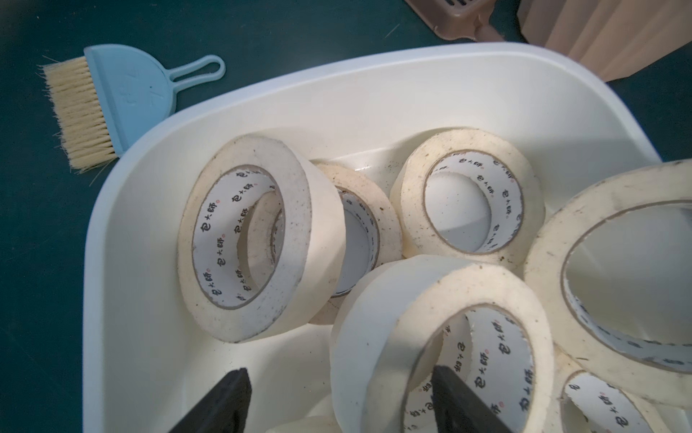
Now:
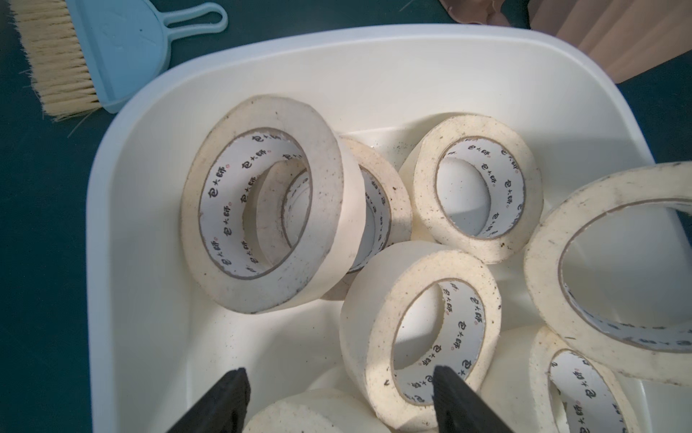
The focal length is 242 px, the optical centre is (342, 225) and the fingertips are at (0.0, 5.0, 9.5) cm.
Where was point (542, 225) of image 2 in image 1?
[538, 236]
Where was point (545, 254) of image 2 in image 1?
[545, 267]
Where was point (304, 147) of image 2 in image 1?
[278, 180]
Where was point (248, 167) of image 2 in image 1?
[239, 200]
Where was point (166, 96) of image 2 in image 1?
[158, 144]
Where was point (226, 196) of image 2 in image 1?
[219, 229]
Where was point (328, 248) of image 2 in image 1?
[299, 277]
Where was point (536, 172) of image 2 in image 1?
[533, 179]
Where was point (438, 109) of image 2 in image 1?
[425, 127]
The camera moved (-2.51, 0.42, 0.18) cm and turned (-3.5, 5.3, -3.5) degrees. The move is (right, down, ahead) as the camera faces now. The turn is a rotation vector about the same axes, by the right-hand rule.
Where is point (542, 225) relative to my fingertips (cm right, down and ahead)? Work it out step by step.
Match in image 1: (538, 236)
Lens distortion: small
With the camera's turn undone = (538, 236) rotated by (3.5, -5.3, 3.5) degrees = (503, 231)
Parallax in x = 503 - 542 = -39 px
Pixels from centre = 503 - 342 = 161 px
Depth = (focal length * move right - pixels from centre * move ahead) / parallax = (242 * (-2.51) - 161 * 0.18) / (-39) = (-607.42 - 28.98) / (-39) = -636.4 / (-39) = 16.3 cm
Right of the camera = (x - centre x) * depth / focal length = (542 - 342) * 16.3 / 242 = 13.5 cm
Down from the camera = (y - centre y) * depth / focal length = (225 - 225) * 16.3 / 242 = 0.0 cm
From the fingertips = (right, down, depth) - fingertips = (13.5, 0.0, 16.3) - (0.0, 5.0, 9.5) = (13.5, -5.0, 6.8) cm
Between the fingers? no
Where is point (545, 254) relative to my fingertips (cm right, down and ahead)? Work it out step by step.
Match in image 1: (545, 267)
Lens distortion: small
With the camera's turn undone = (545, 267) rotated by (3.5, -5.3, 3.5) degrees = (506, 260)
Parallax in x = 506 - 545 = -39 px
Pixels from centre = 506 - 342 = 164 px
Depth = (focal length * move right - pixels from centre * move ahead) / parallax = (242 * (-2.51) - 164 * 0.18) / (-39) = (-607.42 - 29.52) / (-39) = -636.94 / (-39) = 16.3 cm
Right of the camera ~ 13.7 cm
Down from the camera ~ 1.8 cm
From the fingertips = (right, down, depth) - fingertips = (13.7, 1.8, 16.3) - (0.0, 5.0, 9.5) = (13.7, -3.2, 6.8) cm
Between the fingers? no
